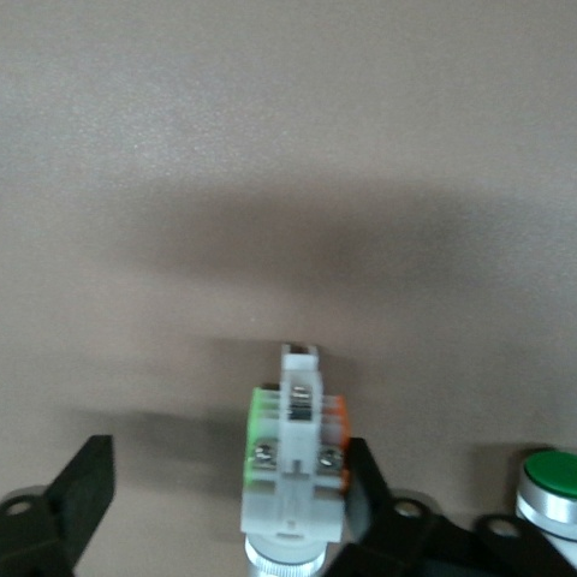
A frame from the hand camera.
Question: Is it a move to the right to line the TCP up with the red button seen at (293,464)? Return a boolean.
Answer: true

